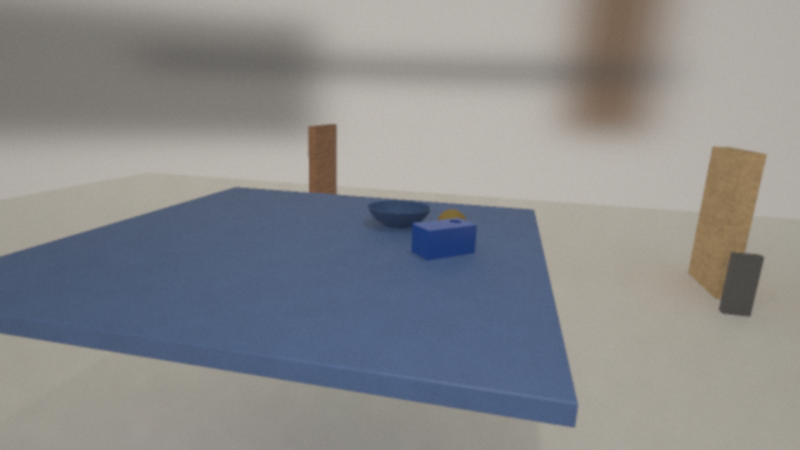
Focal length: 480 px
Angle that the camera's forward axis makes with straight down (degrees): 76°
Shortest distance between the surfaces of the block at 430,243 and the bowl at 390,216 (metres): 0.119 meters
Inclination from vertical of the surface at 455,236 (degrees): 0°
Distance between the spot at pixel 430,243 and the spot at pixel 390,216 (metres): 0.206 meters
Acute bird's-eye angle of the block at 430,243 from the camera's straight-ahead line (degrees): 60°
